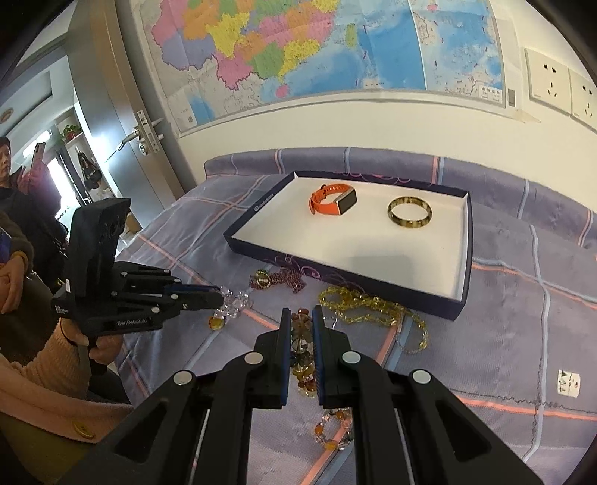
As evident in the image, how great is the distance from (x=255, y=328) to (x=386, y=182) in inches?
10.60

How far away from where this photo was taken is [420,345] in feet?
0.546

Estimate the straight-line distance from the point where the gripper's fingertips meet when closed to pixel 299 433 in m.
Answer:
0.101

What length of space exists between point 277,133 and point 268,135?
1.17 inches

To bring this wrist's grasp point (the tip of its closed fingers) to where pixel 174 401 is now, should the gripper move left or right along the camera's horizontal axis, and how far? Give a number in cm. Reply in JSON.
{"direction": "left", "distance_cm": 4.1}

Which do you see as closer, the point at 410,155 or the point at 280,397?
the point at 280,397

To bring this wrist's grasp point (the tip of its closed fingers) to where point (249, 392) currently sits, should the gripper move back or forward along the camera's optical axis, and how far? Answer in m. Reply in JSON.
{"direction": "back", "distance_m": 0.064}

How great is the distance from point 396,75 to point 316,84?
0.150 metres

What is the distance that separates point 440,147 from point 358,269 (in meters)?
0.265

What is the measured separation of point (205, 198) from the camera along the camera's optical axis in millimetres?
484

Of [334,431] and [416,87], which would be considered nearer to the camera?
[334,431]

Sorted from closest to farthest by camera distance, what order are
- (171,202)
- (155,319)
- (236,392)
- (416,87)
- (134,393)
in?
(236,392) → (155,319) → (134,393) → (416,87) → (171,202)

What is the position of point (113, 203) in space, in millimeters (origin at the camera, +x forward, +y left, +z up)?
(148, 164, 48)

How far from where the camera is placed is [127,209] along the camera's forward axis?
7.36 inches

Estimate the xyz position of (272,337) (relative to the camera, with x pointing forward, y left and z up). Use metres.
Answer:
(0.096, 0.012, -0.035)

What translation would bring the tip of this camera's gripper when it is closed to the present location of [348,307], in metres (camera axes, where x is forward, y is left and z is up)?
(0.083, -0.045, -0.010)

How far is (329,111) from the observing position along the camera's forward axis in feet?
1.196

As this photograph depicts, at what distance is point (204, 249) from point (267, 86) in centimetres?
36.1

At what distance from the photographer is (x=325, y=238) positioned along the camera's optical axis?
289 millimetres

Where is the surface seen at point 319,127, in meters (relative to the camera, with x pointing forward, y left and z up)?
(0.402, -0.038, 0.259)

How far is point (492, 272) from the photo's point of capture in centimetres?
18.5

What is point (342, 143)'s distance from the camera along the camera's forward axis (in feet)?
1.309

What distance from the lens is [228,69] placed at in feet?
1.251

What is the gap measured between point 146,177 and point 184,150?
0.629 feet

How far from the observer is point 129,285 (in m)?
0.188

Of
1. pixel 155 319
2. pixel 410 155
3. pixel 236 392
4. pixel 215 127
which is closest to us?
pixel 236 392

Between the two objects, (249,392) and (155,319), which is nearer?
(249,392)
